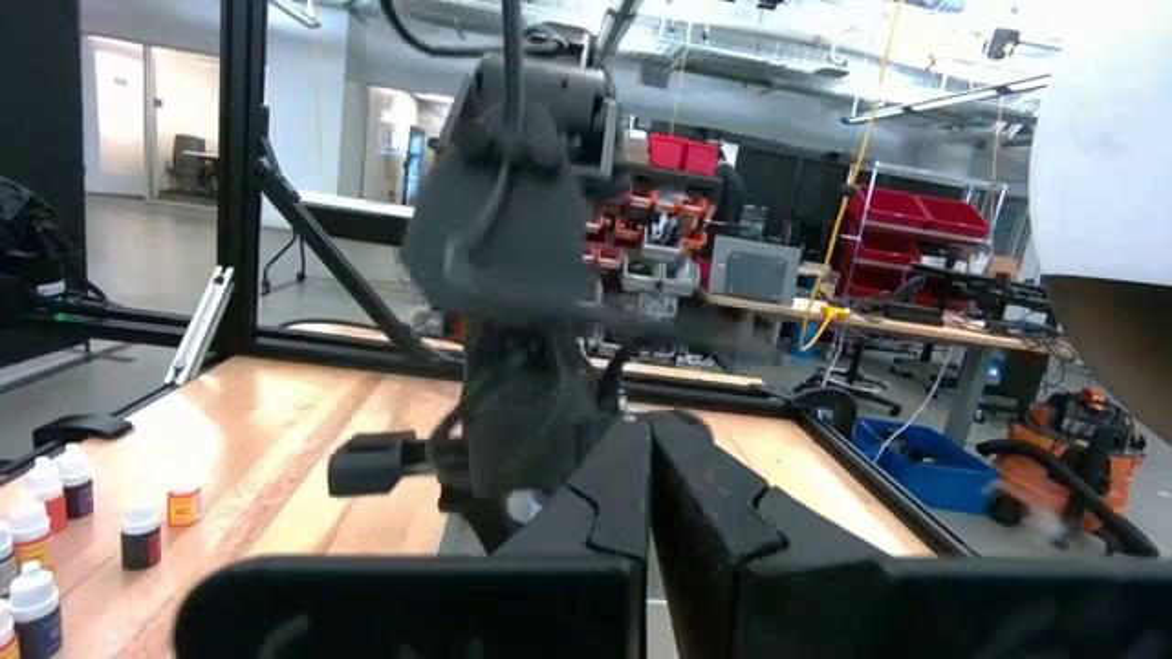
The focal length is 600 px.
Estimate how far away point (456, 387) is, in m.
0.723
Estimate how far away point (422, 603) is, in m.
0.035
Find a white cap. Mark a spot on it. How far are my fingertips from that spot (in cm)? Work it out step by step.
Where the fingertips would meet: pixel (647, 435), depth ~ 10.9 cm
White cap: pixel (33, 595), depth ~ 27.7 cm
Forward = object depth - fingertip depth = 27.7 - 10.9 = 16.8 cm
Right of the fingertips ~ -27.0 cm
Down from the fingertips ~ 10.4 cm
Distance = sqrt(forward**2 + right**2 + down**2) = sqrt(16.8**2 + (-27.0)**2 + 10.4**2) = 33.5 cm
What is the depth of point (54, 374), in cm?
242.4
